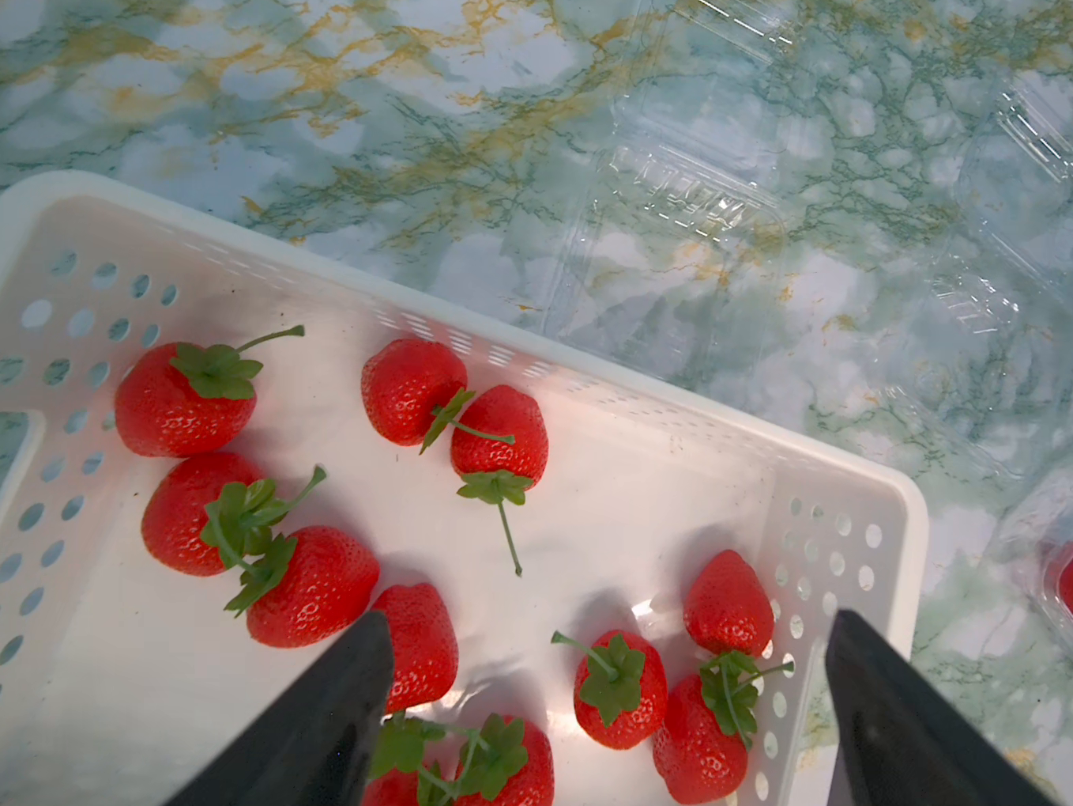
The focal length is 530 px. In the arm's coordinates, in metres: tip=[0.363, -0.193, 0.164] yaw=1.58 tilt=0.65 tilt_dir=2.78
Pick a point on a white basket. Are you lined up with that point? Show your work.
White basket: pixel (133, 679)
Where the gripper would land if it went straight down: (511, 506)
Error right in the picture ≈ -0.142 m
Error up in the picture ≈ -0.055 m
Picture right, in the arm's axes = (cos(yaw), sin(yaw)) = (cos(1.58), sin(1.58)) = (-0.009, 1.000)
Picture up, in the arm's axes = (-sin(yaw), cos(yaw)) = (-1.000, -0.009)
Move = error right * picture right + error up * picture up = -0.142 * (-0.009, 1.000) + (-0.055) * (-1.000, -0.009) = (0.056, -0.142) m
Target = tip + move = (0.363, -0.193) + (0.056, -0.142) = (0.419, -0.335) m
Length of the move = sqrt(0.056^2 + (-0.142)^2) = 0.153 m
Lined up (within 0.02 m)? 0.153 >= 0.02, so no
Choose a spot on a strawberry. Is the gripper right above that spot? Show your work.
Strawberry: pixel (186, 399)
Where the gripper would land if it went straight down: (511, 506)
Error right in the picture ≈ -0.117 m
Error up in the picture ≈ 0.044 m
Picture right, in the arm's axes = (cos(yaw), sin(yaw)) = (cos(1.58), sin(1.58)) = (-0.009, 1.000)
Picture up, in the arm's axes = (-sin(yaw), cos(yaw)) = (-1.000, -0.009)
Move = error right * picture right + error up * picture up = -0.117 * (-0.009, 1.000) + 0.044 * (-1.000, -0.009) = (-0.043, -0.117) m
Target = tip + move = (0.363, -0.193) + (-0.043, -0.117) = (0.320, -0.310) m
Length of the move = sqrt((-0.043)^2 + (-0.117)^2) = 0.125 m
Lined up (within 0.02 m)? 0.125 >= 0.02, so no
